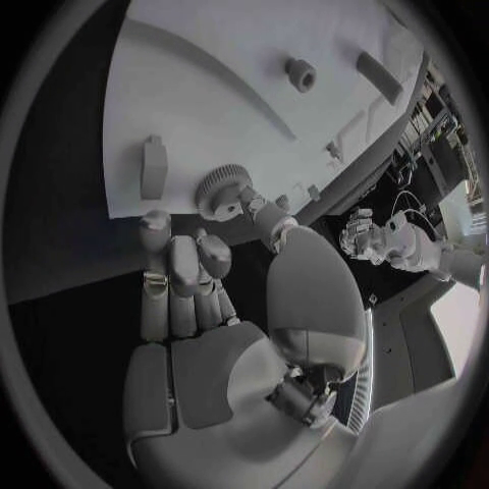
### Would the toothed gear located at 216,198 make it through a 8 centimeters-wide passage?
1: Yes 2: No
1: Yes

